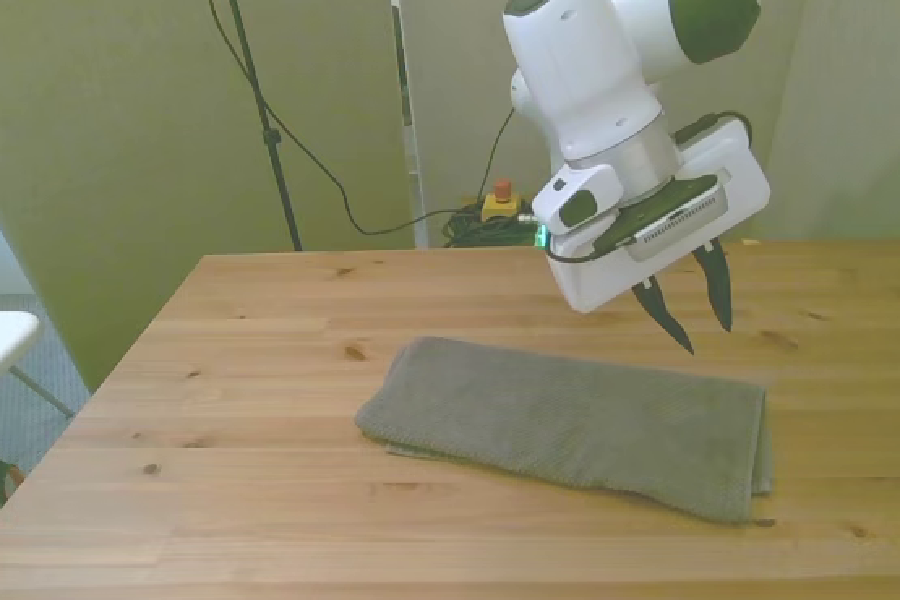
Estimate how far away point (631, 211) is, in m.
0.526
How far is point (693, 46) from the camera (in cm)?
50.8
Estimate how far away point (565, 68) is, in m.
0.466
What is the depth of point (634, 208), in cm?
52.4
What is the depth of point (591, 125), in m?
0.487
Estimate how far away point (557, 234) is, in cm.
51.7
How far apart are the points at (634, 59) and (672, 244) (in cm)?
15.7
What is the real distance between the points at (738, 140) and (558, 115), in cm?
15.6
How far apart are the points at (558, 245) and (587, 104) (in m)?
0.114
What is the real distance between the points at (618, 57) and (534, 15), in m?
0.068
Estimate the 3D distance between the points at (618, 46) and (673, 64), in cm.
8.4
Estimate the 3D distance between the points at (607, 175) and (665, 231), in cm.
8.4
